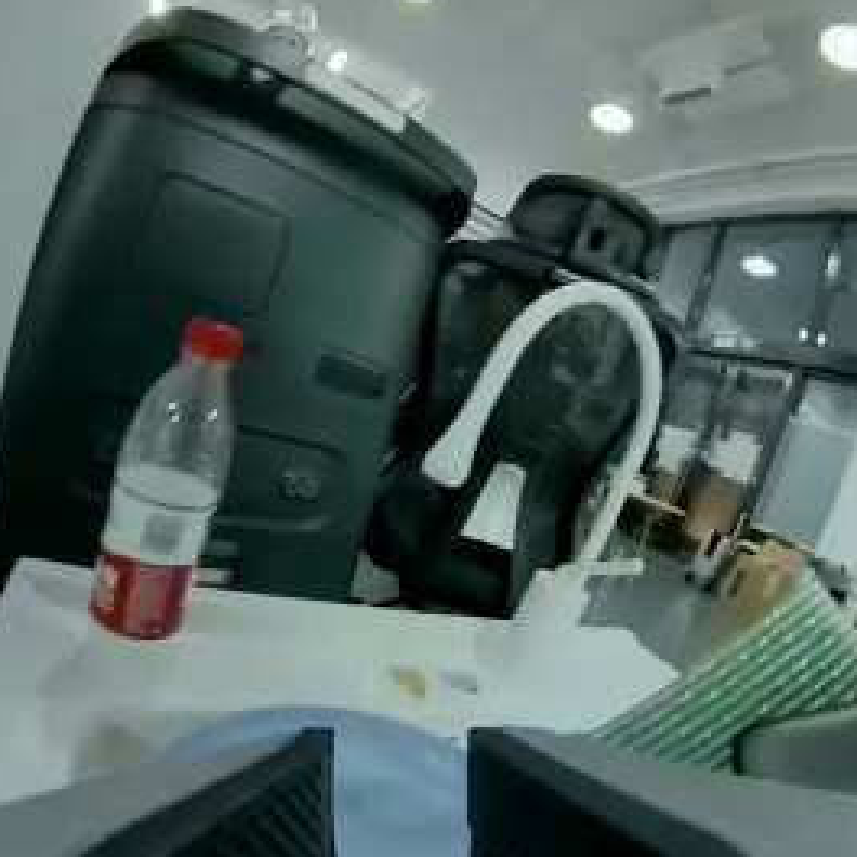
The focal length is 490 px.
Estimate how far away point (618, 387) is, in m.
0.874
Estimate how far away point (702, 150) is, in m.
4.406
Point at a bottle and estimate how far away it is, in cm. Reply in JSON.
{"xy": [180, 443], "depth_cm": 25.9}
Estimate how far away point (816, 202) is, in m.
3.684
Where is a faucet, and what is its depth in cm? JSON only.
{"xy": [553, 598], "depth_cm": 43.4}
